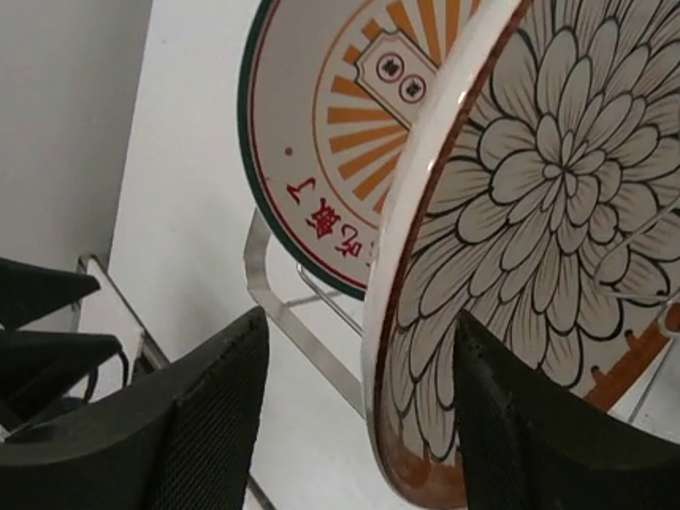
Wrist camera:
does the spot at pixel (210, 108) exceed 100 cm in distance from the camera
no

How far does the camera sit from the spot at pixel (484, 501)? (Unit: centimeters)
Roughly 9.8 cm from the viewpoint.

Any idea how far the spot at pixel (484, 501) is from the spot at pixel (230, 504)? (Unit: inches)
1.8 in

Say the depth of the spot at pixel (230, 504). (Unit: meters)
The camera is 0.113 m from the spot at pixel (230, 504).

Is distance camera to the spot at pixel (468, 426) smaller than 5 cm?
no

